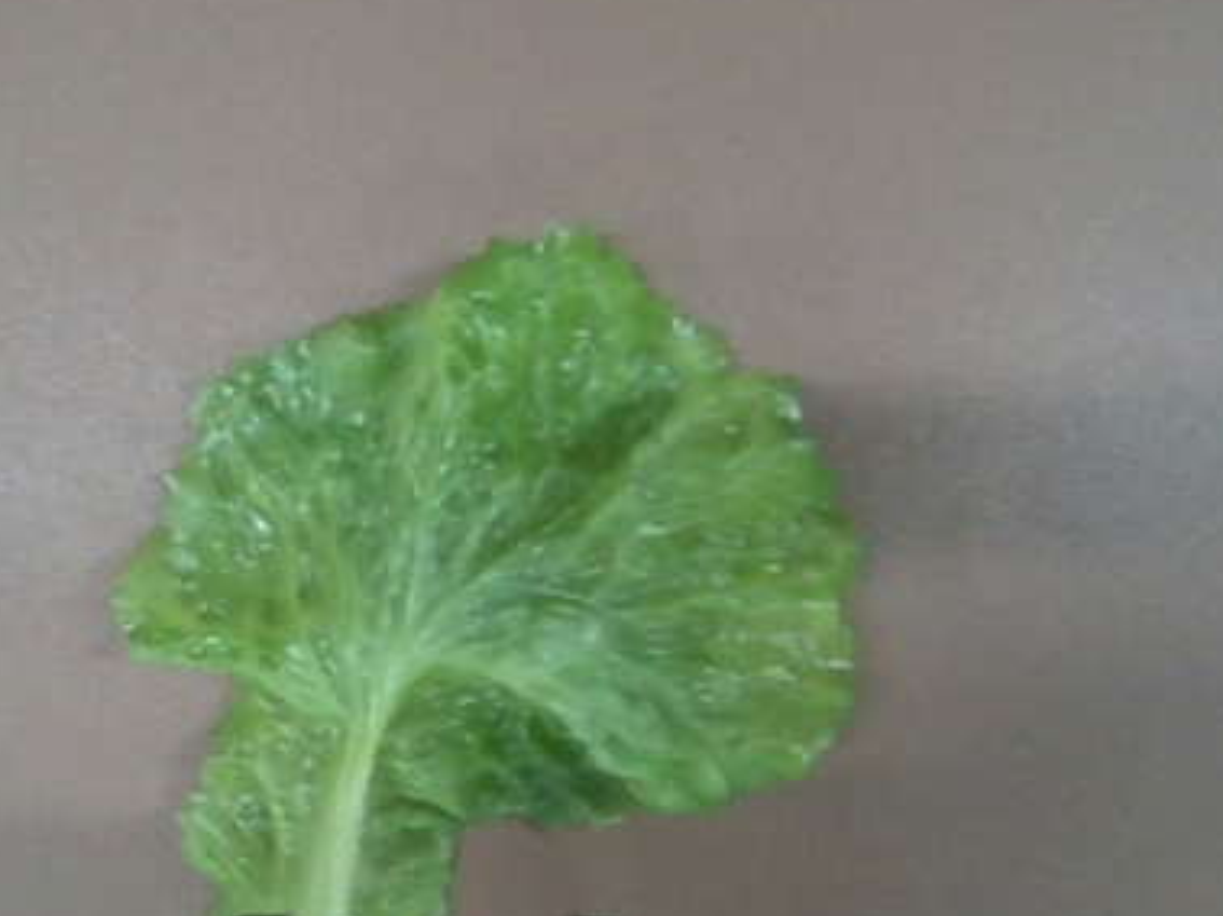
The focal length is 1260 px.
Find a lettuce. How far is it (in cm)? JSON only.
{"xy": [503, 548], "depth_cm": 22.8}
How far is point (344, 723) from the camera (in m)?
0.23
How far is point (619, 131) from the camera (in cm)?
23.6
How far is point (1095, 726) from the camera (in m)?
0.25
